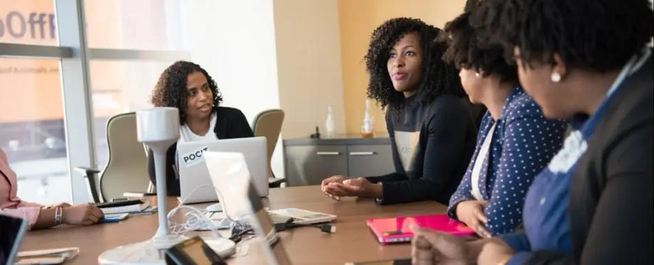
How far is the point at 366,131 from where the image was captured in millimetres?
4500

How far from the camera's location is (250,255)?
1485 millimetres

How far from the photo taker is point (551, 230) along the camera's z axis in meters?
1.02

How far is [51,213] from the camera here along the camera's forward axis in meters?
2.03

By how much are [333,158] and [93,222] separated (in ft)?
8.24

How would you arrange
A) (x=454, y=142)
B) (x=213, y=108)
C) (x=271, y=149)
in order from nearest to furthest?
(x=454, y=142), (x=213, y=108), (x=271, y=149)

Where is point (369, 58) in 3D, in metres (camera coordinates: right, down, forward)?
(0.19, -0.33, 2.59)

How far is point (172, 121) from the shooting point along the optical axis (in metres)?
1.49

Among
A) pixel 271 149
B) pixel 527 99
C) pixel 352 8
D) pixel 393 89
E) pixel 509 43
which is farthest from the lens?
pixel 352 8

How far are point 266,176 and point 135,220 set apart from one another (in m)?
0.50

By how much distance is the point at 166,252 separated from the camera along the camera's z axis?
114 cm

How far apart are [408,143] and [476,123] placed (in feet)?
1.01

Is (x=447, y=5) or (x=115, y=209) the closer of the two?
(x=115, y=209)

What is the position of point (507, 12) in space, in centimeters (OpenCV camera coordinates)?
(30, -20, 99)

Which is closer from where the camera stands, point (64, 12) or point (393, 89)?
point (393, 89)

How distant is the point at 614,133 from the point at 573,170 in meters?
0.20

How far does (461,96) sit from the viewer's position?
2236mm

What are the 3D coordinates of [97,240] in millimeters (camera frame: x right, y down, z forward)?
(-693, 327, 1773)

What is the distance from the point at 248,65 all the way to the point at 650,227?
4.13 metres

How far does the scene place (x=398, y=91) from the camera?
2.51 meters

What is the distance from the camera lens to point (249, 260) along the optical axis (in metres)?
1.44

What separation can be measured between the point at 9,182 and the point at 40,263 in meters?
0.77
